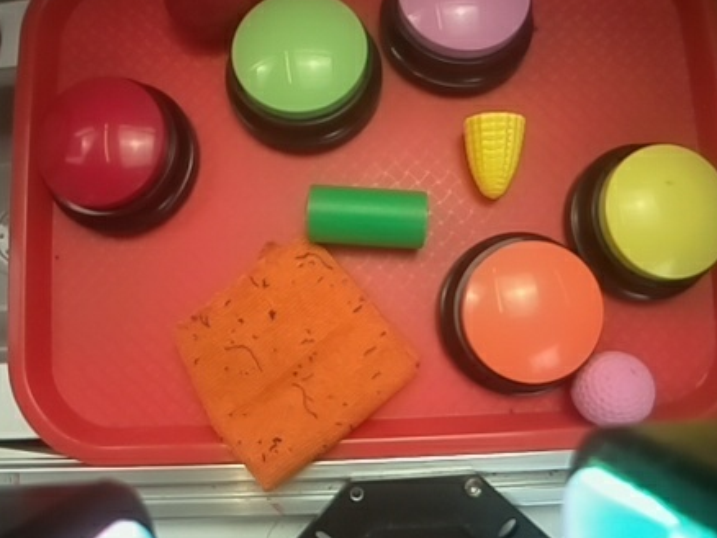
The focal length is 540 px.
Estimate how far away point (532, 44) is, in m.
0.311
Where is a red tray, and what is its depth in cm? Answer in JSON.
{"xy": [118, 380], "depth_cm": 29.8}
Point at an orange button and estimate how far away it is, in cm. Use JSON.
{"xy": [529, 309], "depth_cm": 26.2}
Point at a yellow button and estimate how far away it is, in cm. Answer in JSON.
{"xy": [663, 211], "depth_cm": 26.2}
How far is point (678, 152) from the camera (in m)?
0.265
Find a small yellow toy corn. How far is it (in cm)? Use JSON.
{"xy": [496, 152], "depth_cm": 28.2}
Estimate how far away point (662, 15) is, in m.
0.311
